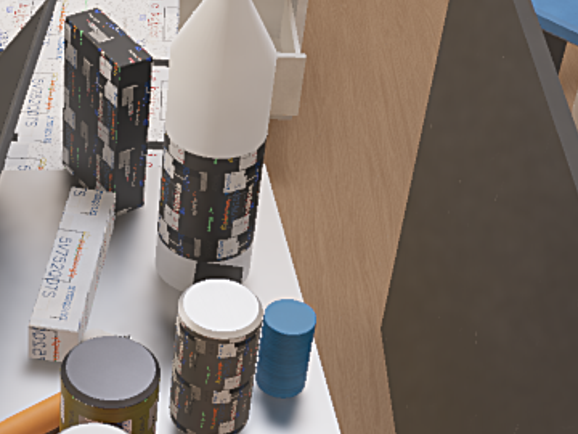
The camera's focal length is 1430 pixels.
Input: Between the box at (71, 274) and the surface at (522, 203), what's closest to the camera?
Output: The box at (71, 274)
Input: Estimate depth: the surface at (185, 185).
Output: 1.21 m
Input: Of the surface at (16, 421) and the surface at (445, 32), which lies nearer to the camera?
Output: The surface at (16, 421)
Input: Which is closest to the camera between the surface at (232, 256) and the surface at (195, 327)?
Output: The surface at (195, 327)
